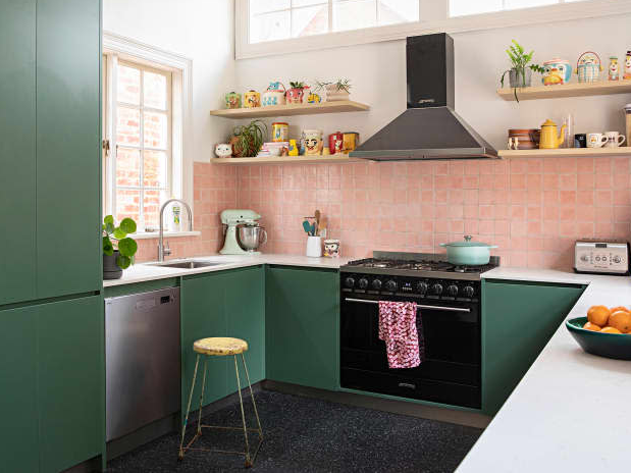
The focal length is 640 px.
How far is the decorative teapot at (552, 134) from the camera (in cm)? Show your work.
Endpoints: (550, 119), (550, 149)
Physical size ≈ 17.5 cm
Size in the image = 149 - 119 = 30 px
Depth = focal length · physical size / size in the image = 640 · 17.5 / 30 = 373.3 cm
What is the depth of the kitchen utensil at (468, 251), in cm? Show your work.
Endpoints: (441, 246), (496, 246)
Physical size ≈ 33.4 cm
Size in the image = 496 - 441 = 55 px
Depth = focal length · physical size / size in the image = 640 · 33.4 / 55 = 388.7 cm
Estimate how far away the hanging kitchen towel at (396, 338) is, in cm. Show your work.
Endpoints: (396, 301), (400, 368)
Physical size ≈ 39.0 cm
Size in the image = √((400 - 396)² + (368 - 301)²) = 67 px
Depth = focal length · physical size / size in the image = 640 · 39.0 / 67 = 372.5 cm
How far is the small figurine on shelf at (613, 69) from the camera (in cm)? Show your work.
Endpoints: (613, 55), (613, 80)
Physical size ≈ 14.1 cm
Size in the image = 80 - 55 = 25 px
Depth = focal length · physical size / size in the image = 640 · 14.1 / 25 = 361.0 cm
